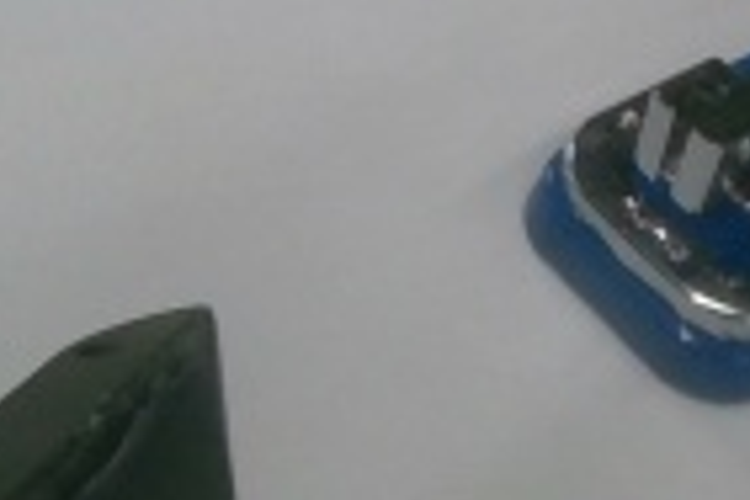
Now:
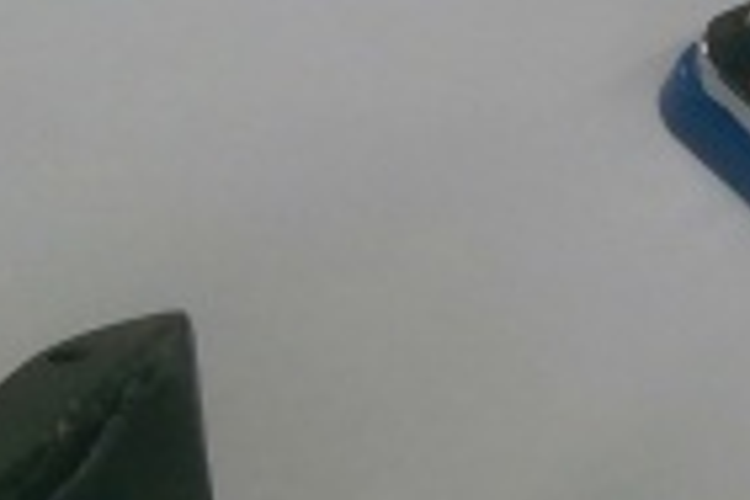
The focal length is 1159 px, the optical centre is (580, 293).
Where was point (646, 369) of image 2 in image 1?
out of view
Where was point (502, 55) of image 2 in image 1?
[349, 163]
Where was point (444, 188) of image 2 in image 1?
[275, 337]
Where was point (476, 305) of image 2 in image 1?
[306, 487]
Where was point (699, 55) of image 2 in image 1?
[566, 166]
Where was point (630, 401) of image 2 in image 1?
out of view
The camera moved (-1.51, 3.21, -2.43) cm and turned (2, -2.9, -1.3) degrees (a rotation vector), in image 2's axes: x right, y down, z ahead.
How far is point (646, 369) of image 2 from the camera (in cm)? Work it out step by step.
Match in image 1: out of view, so can't triangulate
Depth ≈ 19.4 cm
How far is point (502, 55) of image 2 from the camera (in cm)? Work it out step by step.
Match in image 1: (349, 163)
Lens distortion: small
With the camera's turn undone = (349, 163) rotated by (-2, 2.9, 1.3) degrees = (413, 200)
Shift in y = 200 - 55 = 145 px
Pixels from centre = 200 - 293 = -93 px
Depth = (focal length * move down - pixels from centre * move ahead) / shift = (1159 * 3.21 - (-93) * (-2.43)) / 145 = (3720.39 - 225.99) / 145 = 3494.4 / 145 = 24.1 cm
